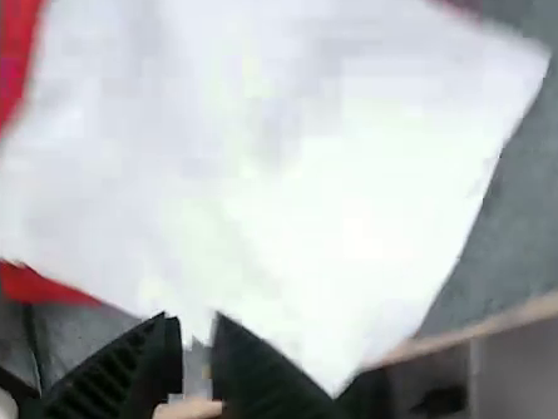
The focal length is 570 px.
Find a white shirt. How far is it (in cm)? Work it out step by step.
Location: (265, 167)
Edges: (32, 53), (471, 229)
Size in the image = √((471 − 32)² + (229 − 53)²) = 473 px
True size ≈ 19.6 cm
Depth = focal length × true size / size in the image = 570 × 19.6 / 473 = 23.6 cm
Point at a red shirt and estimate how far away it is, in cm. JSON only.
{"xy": [10, 28], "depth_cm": 20.6}
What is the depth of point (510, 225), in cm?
26.8
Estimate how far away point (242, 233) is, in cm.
24.2
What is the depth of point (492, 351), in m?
0.758
